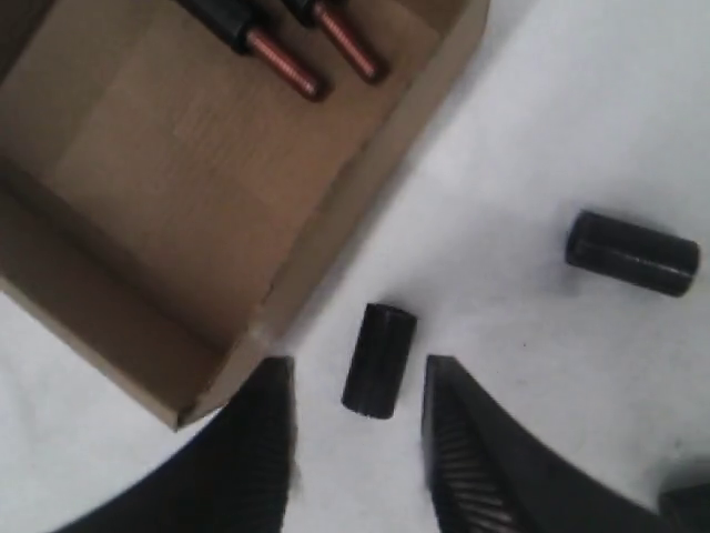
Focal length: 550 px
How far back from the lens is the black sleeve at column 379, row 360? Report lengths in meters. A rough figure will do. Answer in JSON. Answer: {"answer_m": 0.17}
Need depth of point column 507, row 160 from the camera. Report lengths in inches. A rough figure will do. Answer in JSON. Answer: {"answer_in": 7}
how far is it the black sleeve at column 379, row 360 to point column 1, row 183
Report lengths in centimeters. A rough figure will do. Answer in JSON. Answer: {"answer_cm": 16}
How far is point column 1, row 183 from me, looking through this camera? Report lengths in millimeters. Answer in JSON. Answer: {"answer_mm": 209}
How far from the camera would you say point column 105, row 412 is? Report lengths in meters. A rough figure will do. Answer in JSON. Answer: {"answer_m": 0.20}
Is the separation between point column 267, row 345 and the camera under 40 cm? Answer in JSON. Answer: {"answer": true}
